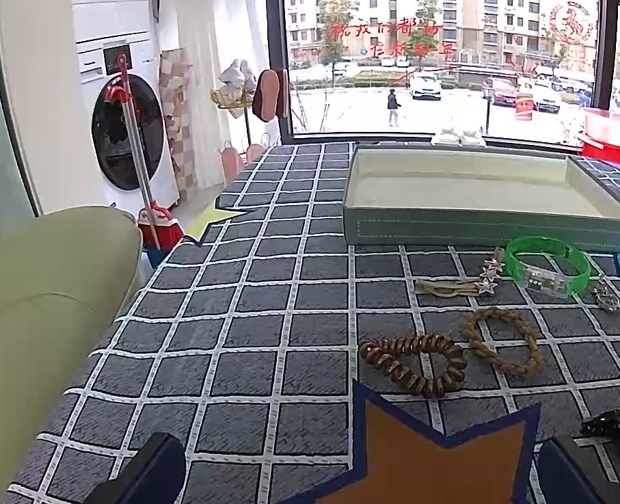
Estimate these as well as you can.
Check: point <320, 271> nearer than 15 centimetres to camera? (Y/N)
=> N
Kindly provide the distance between point <380, 333> and point <325, 448>.
=> ~9.2 centimetres
Determine whether point <349, 279> is positioned farther from the camera than point <325, 448>. (Y/N)
=> Y
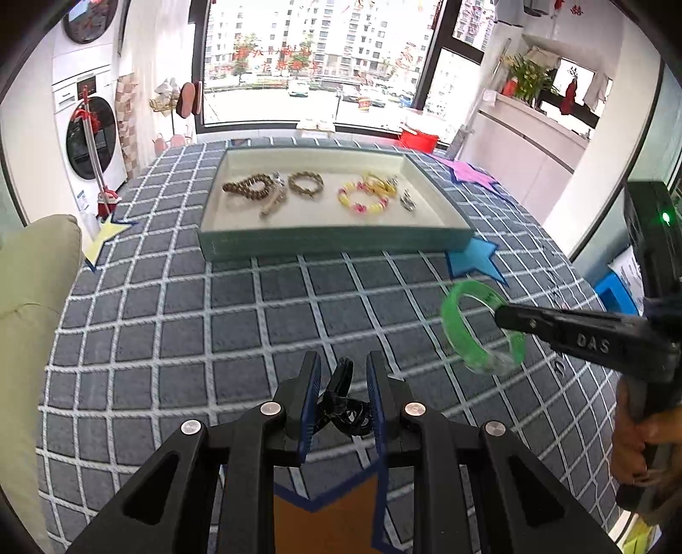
Check: point <200, 272> nearer than 50 centimetres to camera? (Y/N)
=> Y
Kindly provide the distance between point <361, 457> and point <394, 91>.
=> ~232.5 centimetres
Determine whether point <469, 217> is positioned farther from the camera than point <394, 91>. (Y/N)
=> N
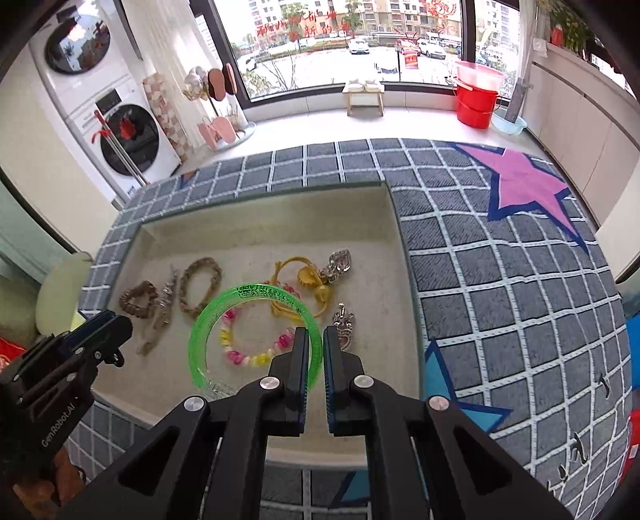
Check: point <323, 173> nearer than 36 centimetres to camera? (Y/N)
=> Y
Kindly provide the distance between point <422, 89> and point <323, 173>.
=> ~175.8 centimetres
Determine whether point <365, 192> is positioned farther from the camera than point <422, 89>. (Y/N)
=> N
